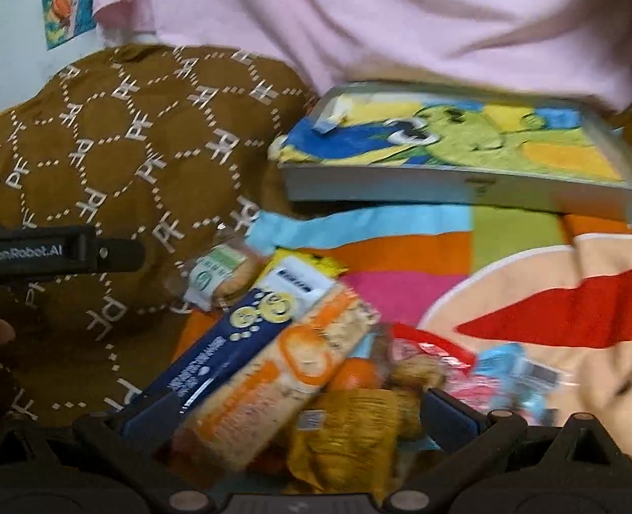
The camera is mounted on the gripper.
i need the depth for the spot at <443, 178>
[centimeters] Roughly 27.8 cm.
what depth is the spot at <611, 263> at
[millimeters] Roughly 217 mm.
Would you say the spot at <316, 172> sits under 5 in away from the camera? No.
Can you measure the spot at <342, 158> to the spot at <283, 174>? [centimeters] Roughly 8.5 cm.
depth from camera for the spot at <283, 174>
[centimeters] Roughly 31.4 cm.
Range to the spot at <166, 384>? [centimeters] Roughly 20.2 cm.
